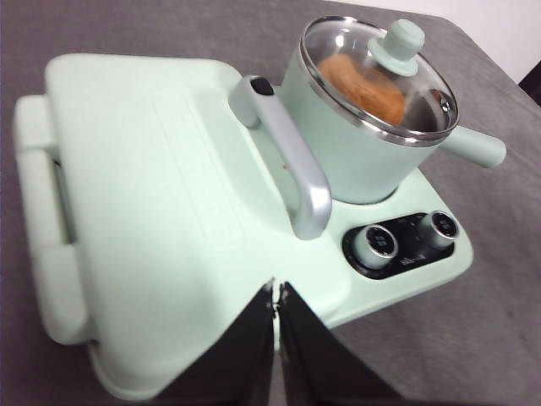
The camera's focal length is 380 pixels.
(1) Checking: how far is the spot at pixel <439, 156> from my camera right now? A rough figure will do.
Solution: 571 mm
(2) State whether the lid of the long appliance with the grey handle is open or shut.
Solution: The lid is shut.
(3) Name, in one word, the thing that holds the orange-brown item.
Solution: Pot
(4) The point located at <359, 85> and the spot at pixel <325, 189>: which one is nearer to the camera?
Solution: the spot at pixel <325, 189>
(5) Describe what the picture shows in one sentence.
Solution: A pale green cooking appliance with a closed griddle, two control knobs and a glass-lidded pot holding an orange-brown item sits on a dark grey surface, with the dark tips of a gripper at the bottom of the view.
